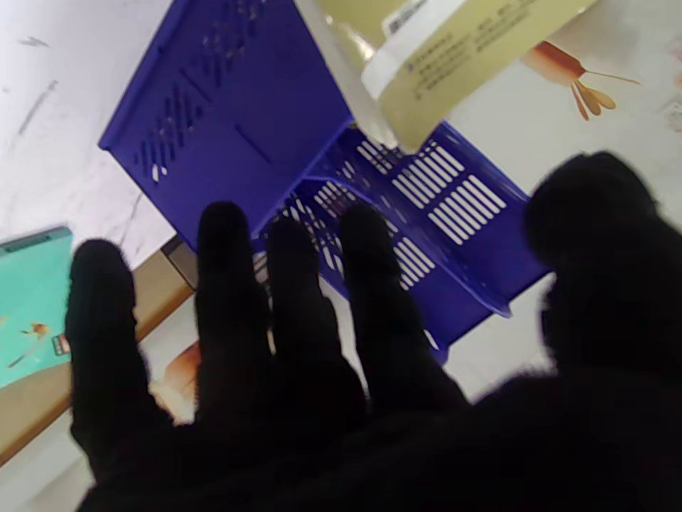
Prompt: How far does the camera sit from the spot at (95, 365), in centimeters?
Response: Depth: 8.2 cm.

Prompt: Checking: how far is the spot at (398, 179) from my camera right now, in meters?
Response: That's 0.402 m.

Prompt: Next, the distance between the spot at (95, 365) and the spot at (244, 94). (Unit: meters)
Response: Just about 0.169 m.

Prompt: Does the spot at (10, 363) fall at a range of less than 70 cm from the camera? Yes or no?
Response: yes

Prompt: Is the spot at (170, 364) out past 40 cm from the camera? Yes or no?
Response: yes

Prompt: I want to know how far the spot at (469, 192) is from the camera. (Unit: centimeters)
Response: Around 39.6 cm.

